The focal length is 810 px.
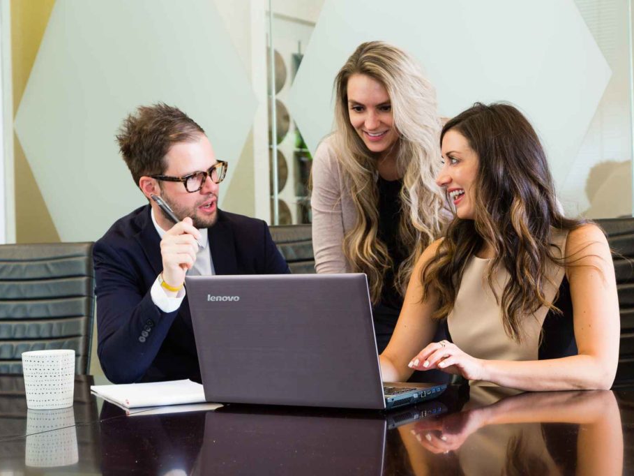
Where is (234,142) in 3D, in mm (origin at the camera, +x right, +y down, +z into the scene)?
(-370, -424, 3619)

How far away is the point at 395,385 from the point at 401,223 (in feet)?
2.84

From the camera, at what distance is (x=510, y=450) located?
1074mm

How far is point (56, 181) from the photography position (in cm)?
409

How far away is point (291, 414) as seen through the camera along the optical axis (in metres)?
1.36

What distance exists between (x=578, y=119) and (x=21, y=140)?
274cm

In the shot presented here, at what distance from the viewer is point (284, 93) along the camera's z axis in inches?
139

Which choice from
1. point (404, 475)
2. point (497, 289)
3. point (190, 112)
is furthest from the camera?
point (190, 112)

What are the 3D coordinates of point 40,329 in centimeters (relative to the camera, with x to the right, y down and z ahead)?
(-89, 30, 261)

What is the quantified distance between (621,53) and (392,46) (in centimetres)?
104

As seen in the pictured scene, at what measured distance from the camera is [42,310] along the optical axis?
2.62 metres

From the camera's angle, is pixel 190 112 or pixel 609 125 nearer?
pixel 609 125

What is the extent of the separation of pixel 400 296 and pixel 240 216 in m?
0.52

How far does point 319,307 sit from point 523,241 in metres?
0.66

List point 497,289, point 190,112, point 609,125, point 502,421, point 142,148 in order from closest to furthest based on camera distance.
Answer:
point 502,421, point 497,289, point 142,148, point 609,125, point 190,112

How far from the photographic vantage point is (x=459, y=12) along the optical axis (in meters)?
3.16

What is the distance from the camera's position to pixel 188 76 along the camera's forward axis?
3742 mm

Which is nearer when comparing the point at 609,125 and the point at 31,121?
the point at 609,125

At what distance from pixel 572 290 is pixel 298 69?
6.61 feet

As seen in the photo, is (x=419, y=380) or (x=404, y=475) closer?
(x=404, y=475)

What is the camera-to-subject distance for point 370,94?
2.29 metres

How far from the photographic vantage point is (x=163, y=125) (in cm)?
212

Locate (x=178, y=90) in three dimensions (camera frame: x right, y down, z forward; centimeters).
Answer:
(-64, -68, 376)
